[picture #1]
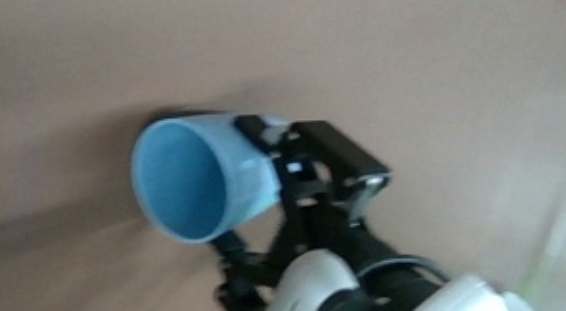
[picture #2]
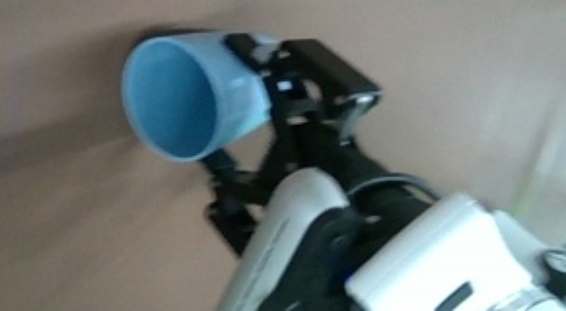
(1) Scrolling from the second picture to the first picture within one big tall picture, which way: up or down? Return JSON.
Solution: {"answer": "up"}
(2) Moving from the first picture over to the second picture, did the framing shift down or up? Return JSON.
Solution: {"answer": "down"}
